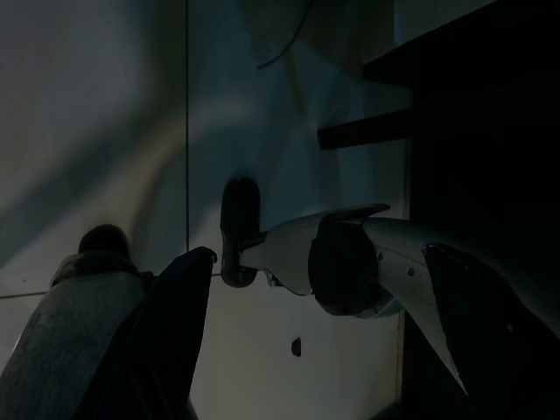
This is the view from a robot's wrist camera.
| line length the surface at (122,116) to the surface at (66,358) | 451mm |
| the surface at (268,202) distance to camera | 663mm |
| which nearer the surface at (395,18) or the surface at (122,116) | The surface at (122,116) |
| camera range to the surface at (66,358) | 142mm |
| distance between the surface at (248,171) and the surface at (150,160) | 166mm |
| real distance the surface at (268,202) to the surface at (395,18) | 402mm |
